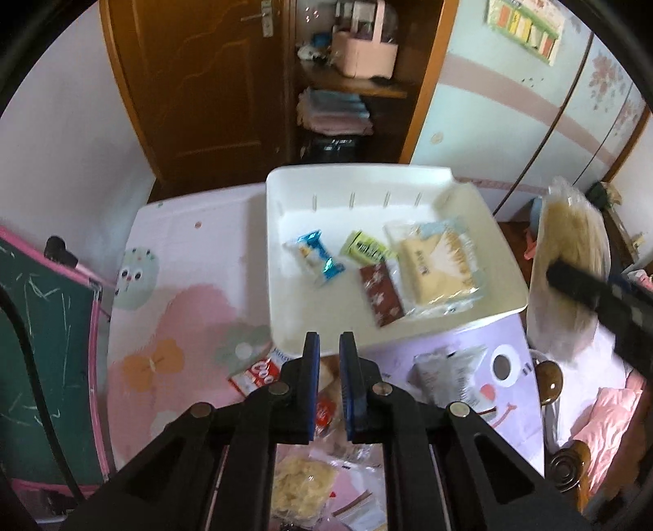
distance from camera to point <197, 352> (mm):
280
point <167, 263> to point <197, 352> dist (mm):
152
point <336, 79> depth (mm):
622
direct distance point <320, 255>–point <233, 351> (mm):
164
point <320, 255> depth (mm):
322
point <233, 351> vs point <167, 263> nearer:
point <233, 351>
